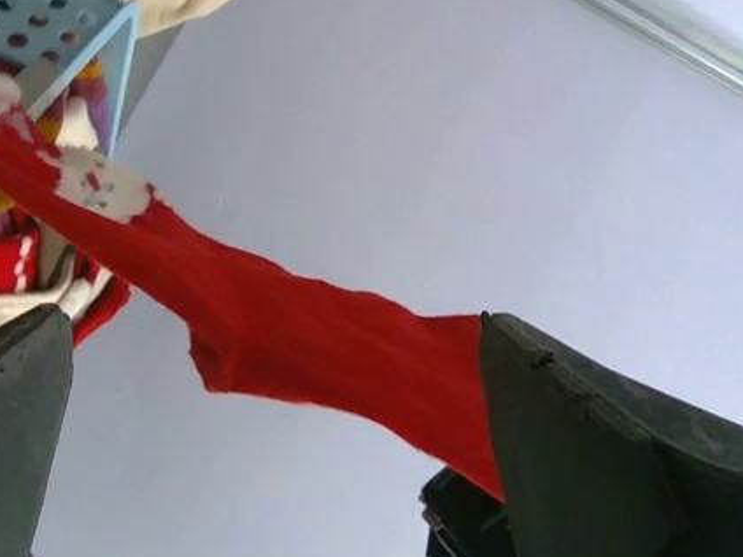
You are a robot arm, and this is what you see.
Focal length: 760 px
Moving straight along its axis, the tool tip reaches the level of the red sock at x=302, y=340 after 2.4 centimeters.
